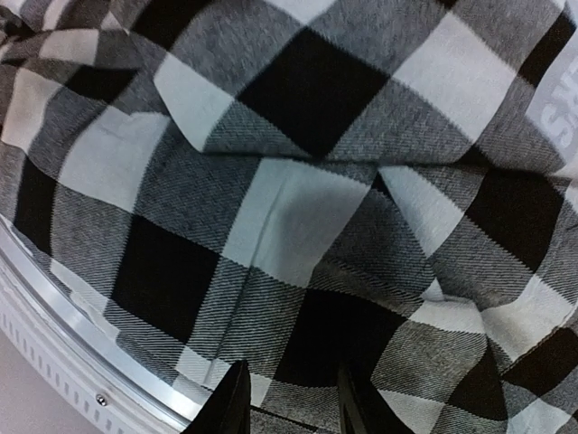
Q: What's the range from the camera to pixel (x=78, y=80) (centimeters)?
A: 10.7 cm
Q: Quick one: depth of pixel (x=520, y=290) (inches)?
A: 3.6 in
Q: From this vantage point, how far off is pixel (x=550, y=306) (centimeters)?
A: 9.2 cm
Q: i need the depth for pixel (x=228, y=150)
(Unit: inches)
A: 3.8 in
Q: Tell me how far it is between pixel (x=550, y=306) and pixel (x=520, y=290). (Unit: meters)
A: 0.022 m
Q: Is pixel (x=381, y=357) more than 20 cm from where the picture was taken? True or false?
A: false
